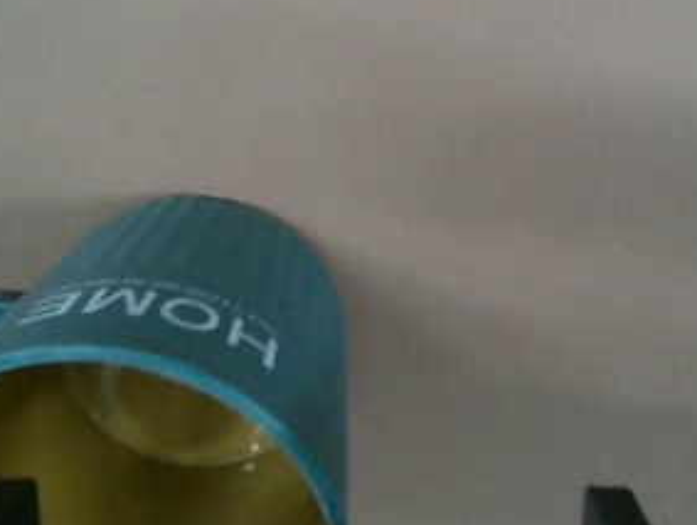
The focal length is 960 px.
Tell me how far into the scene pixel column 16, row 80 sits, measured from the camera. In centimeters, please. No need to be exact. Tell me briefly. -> I'd estimate 23 centimetres.
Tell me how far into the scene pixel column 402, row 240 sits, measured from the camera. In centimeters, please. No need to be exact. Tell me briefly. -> I'd estimate 24 centimetres.
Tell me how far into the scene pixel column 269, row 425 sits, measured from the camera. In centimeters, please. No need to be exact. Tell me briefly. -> I'd estimate 15 centimetres.
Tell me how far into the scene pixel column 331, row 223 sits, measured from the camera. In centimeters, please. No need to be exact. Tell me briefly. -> I'd estimate 24 centimetres.
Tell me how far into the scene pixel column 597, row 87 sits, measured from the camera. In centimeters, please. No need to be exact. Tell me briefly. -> I'd estimate 22 centimetres.
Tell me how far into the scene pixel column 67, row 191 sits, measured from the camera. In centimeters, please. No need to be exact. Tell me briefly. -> I'd estimate 24 centimetres.
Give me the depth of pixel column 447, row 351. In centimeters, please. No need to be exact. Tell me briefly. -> I'd estimate 25 centimetres.
